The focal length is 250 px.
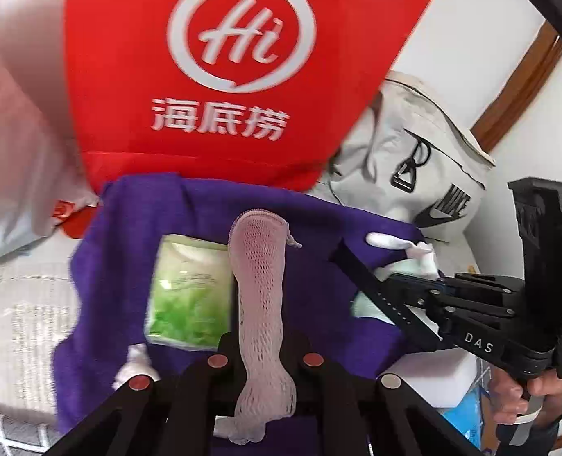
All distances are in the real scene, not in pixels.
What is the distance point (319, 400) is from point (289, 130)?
17.9cm

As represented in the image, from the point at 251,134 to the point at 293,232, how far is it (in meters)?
0.100

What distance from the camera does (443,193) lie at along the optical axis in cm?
27.0

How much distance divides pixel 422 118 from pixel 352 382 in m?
0.267

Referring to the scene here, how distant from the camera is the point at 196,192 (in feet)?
0.633

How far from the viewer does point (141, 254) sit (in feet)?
0.532

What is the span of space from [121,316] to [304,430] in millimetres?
151

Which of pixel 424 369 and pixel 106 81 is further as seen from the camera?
pixel 424 369

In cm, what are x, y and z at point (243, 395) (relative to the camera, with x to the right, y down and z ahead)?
(-1.0, 4.8, 6.1)

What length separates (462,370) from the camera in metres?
0.120

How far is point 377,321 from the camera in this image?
0.726 feet

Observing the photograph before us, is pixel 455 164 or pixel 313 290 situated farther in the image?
pixel 455 164

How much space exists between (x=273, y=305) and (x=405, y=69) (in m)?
0.393

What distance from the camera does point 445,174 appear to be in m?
0.259

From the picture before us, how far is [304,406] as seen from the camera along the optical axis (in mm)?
63

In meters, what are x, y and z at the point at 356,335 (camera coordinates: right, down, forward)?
(0.070, 0.095, 0.206)

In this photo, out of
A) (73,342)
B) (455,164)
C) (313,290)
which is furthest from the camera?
(455,164)

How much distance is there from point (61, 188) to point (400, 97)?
33.9 cm

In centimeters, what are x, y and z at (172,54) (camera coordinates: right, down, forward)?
(-6.1, -10.4, 11.2)

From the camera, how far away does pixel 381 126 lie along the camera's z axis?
9.35 inches

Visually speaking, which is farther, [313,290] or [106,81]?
[313,290]

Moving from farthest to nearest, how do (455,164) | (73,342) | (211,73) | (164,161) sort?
1. (455,164)
2. (164,161)
3. (211,73)
4. (73,342)

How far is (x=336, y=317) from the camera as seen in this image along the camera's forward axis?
8.23 inches
